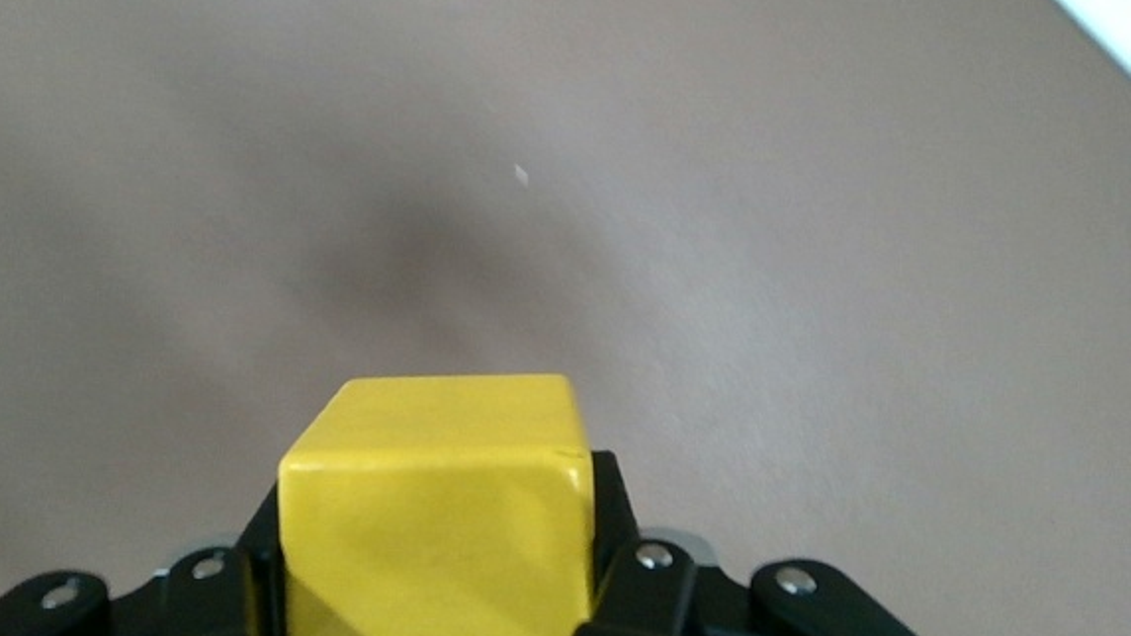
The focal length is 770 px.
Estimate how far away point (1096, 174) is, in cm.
30.8
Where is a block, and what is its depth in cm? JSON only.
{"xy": [439, 502], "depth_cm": 12.0}
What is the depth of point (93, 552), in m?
0.323
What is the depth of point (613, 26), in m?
0.325
